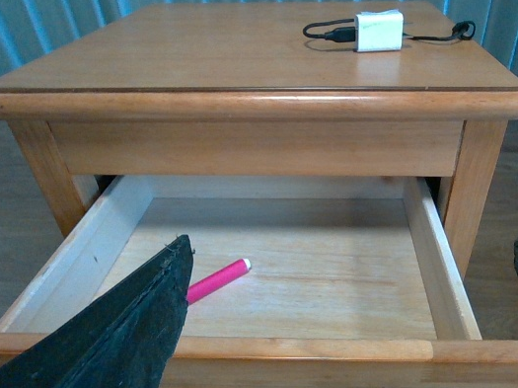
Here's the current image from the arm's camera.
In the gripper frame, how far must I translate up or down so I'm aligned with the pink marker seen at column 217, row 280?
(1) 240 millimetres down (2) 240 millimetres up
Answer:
1
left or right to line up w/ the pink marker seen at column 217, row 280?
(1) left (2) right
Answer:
1
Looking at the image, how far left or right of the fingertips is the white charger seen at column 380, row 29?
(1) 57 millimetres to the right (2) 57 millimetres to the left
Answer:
1
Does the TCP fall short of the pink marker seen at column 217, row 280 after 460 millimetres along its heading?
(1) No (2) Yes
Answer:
1
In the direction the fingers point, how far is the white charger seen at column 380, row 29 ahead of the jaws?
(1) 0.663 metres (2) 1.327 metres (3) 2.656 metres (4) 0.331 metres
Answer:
4
